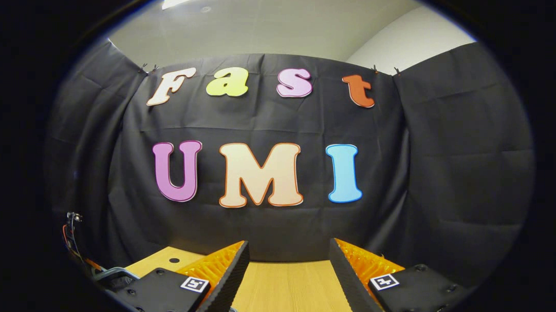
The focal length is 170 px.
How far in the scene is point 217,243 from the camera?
2.025 ft

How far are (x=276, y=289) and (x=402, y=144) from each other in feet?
3.588

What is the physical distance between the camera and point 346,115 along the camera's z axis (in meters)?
0.801

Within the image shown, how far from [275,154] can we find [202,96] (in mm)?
532

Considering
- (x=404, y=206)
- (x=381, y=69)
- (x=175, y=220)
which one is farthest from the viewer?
(x=381, y=69)

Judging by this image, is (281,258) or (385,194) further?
(385,194)

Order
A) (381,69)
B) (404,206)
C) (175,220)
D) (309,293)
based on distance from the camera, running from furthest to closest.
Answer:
(381,69) → (404,206) → (175,220) → (309,293)

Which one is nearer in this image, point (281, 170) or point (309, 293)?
point (309, 293)

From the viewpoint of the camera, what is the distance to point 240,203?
65.5 centimetres

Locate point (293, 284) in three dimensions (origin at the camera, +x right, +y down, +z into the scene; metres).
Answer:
(0.047, 0.565, 0.453)

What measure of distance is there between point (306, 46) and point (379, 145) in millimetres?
1923

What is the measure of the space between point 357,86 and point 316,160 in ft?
2.018

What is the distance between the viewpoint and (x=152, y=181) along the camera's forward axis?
633 mm

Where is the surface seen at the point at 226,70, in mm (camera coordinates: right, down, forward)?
(-309, -581, 814)

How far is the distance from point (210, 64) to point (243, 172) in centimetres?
80.1

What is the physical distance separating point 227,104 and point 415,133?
1.098 m

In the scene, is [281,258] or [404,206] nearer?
[281,258]

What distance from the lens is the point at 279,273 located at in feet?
1.776

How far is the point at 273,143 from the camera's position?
2.394 feet

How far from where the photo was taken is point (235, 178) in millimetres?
674

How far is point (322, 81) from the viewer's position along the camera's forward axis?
0.835 m

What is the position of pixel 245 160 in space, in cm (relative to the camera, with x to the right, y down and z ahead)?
(-13.8, 2.2, 69.5)

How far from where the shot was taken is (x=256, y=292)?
38.9 cm
